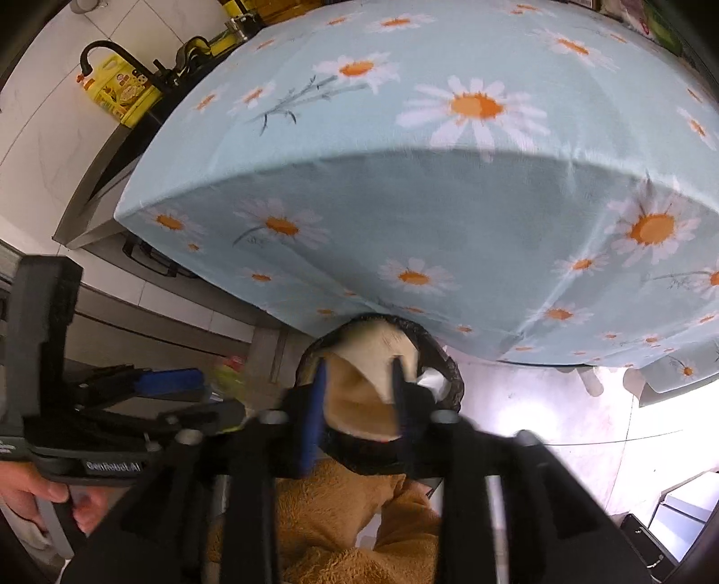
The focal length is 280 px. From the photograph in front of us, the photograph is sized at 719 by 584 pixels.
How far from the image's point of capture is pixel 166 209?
0.152 metres

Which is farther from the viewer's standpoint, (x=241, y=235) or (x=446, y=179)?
(x=241, y=235)

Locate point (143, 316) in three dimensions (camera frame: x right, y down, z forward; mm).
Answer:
(-623, 55, 629)

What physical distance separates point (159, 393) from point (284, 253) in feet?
0.487

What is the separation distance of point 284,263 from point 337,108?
6.09 inches

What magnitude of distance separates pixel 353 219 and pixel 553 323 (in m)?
0.207

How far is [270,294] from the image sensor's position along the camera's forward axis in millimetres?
355

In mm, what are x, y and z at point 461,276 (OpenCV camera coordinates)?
(68, -14, 170)

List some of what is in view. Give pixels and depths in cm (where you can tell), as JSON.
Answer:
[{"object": "brown paper cup", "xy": [364, 390]}, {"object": "yellow oil jug", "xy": [121, 94]}, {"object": "bin", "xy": [449, 373], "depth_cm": 36.6}]

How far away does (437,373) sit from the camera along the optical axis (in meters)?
0.381

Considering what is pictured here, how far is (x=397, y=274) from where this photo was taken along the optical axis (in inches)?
7.64

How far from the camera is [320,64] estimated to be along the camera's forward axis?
126 millimetres

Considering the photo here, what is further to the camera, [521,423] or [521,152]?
[521,423]

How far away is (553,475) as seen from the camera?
5.0 centimetres

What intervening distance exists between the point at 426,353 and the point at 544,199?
34.0 cm

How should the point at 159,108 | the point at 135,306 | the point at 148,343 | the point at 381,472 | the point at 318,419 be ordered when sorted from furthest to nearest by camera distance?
1. the point at 148,343
2. the point at 135,306
3. the point at 159,108
4. the point at 381,472
5. the point at 318,419

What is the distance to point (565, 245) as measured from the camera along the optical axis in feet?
0.338

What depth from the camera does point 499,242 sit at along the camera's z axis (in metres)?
0.121
